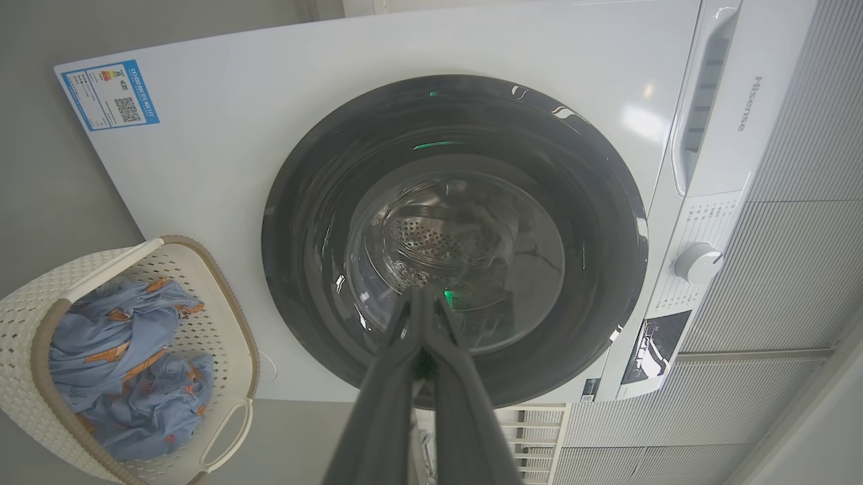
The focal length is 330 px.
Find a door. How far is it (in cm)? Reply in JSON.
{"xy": [607, 269], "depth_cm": 39.2}
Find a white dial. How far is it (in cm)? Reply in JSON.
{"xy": [698, 262], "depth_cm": 40.1}
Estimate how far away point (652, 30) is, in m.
0.299
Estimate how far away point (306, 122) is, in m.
0.355
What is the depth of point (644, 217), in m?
0.357
